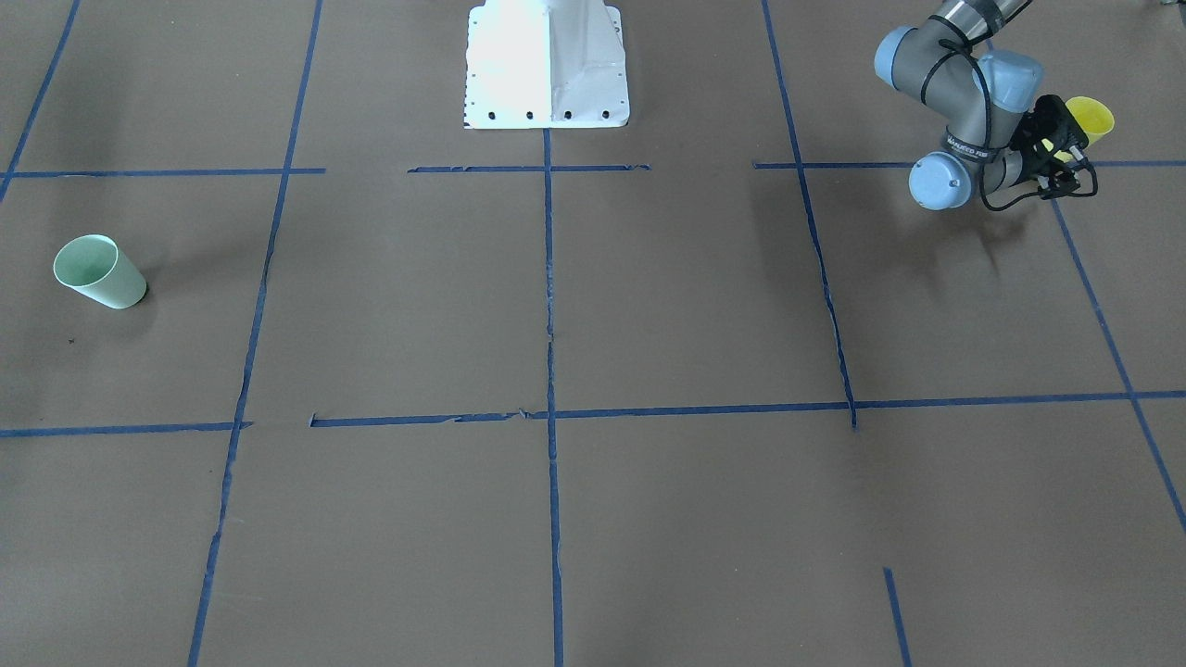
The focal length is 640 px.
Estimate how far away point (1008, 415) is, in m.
0.860
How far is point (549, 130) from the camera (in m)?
1.022
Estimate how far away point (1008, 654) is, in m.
0.747
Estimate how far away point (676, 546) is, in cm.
77.7
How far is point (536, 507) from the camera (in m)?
0.785
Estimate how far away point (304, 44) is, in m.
1.076
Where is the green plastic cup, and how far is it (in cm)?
(94, 265), 85.0 cm
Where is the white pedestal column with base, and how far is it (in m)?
(530, 64), 1.000 m
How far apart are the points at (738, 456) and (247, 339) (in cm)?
66.8
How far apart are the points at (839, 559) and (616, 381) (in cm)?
34.9
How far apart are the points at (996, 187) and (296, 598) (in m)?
1.029
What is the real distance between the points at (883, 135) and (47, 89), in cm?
134.7
